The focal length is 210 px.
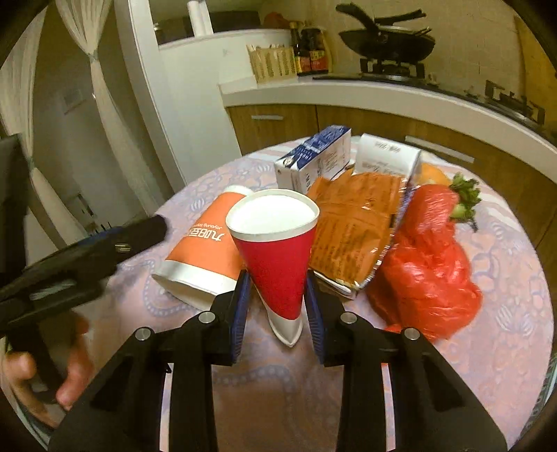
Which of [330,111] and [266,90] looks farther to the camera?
[266,90]

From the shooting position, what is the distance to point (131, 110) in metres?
0.696

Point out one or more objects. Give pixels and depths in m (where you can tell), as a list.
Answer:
- patterned cloth [487,364]
- white box [386,155]: 0.146 m
- blue-and-white milk carton [313,159]: 0.225 m
- orange foil packet [355,222]: 0.129 m
- orange cup [205,250]: 0.160 m
- red paper cup [274,243]: 0.096 m

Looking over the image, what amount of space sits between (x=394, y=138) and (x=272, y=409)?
460mm

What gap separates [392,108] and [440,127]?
0.322 feet

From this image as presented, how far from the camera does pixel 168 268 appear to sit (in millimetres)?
153

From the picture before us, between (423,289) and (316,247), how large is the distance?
7.5cm

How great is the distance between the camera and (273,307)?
12.0 centimetres

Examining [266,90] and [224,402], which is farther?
[266,90]

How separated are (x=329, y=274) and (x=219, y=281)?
0.076 m

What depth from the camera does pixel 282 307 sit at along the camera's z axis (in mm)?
119

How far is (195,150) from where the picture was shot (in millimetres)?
686

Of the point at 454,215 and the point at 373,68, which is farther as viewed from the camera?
the point at 373,68

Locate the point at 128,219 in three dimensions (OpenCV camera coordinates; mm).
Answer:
(-1544, -65, 1821)

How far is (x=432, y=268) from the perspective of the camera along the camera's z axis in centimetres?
11.6

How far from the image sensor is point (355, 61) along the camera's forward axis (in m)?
0.719

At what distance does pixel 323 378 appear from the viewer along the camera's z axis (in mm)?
119

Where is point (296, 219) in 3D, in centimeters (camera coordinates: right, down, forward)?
(0.9, -0.3, 10.7)
